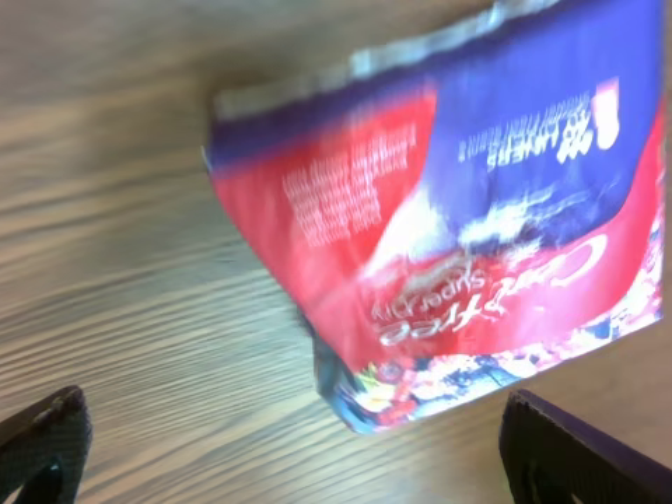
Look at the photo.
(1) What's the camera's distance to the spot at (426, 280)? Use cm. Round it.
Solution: 14
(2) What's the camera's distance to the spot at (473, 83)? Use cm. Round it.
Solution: 12
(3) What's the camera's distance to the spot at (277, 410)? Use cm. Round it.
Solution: 22
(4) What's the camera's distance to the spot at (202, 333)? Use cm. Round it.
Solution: 19
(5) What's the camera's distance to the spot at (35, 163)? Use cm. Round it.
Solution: 15
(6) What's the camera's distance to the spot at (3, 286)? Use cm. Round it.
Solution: 16
